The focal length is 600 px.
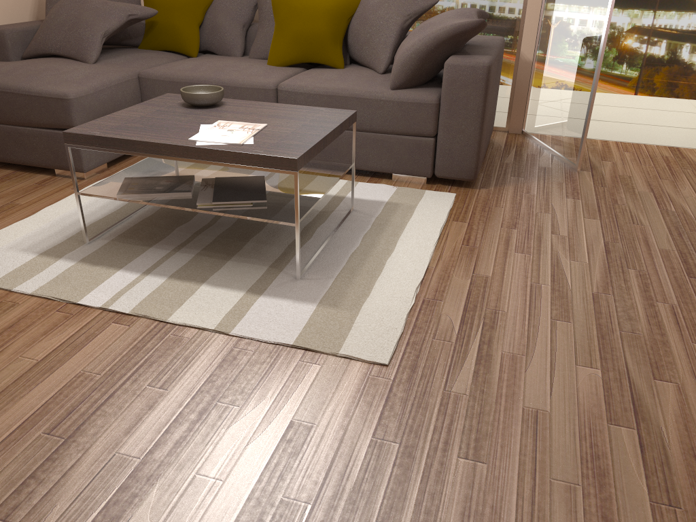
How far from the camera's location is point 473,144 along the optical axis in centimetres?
356

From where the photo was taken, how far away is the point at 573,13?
13.2 feet

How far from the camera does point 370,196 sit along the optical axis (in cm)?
357

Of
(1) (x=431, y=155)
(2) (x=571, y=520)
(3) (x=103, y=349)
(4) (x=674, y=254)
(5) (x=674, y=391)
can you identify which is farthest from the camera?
(1) (x=431, y=155)

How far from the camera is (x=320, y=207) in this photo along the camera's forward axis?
11.1 ft

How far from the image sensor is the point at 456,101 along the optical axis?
137 inches

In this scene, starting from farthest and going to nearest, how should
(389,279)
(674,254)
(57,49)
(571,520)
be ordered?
1. (57,49)
2. (674,254)
3. (389,279)
4. (571,520)

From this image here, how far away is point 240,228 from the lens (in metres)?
3.10

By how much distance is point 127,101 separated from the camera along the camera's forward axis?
3.94 metres

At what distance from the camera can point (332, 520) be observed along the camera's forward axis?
155cm

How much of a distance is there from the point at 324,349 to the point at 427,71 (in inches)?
83.5

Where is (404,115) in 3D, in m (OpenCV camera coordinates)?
(0.33, -0.87, 3.59)

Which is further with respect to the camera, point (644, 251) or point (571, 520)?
point (644, 251)

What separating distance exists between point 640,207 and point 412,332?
1964mm

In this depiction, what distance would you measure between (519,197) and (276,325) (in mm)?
1939

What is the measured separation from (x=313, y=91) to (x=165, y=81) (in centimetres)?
103

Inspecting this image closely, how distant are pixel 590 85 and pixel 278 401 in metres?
3.04

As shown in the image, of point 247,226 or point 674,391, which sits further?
point 247,226

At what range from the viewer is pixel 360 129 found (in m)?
3.71

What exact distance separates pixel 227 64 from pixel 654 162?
3058 mm

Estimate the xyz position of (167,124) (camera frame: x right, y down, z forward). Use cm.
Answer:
(-84, -63, 279)

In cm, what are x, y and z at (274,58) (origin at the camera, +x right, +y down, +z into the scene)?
(-51, -140, 417)

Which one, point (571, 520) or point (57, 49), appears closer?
point (571, 520)
